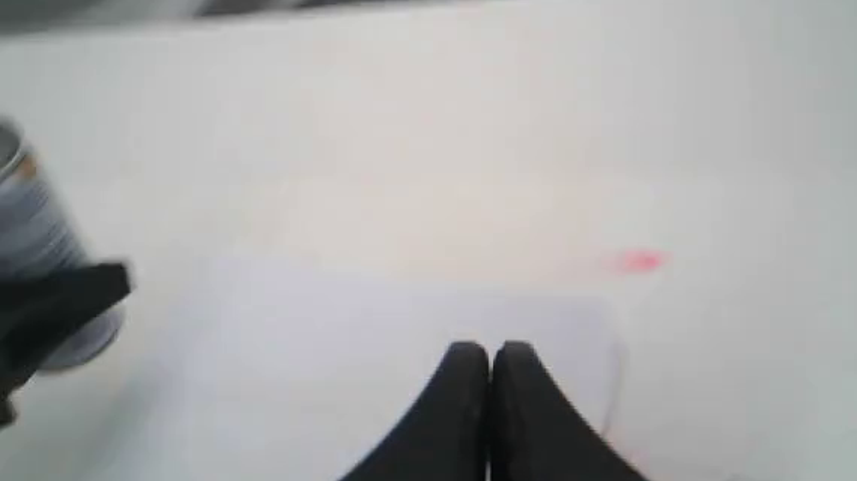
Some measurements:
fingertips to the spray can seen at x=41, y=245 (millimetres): 330
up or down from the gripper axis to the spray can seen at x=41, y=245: down
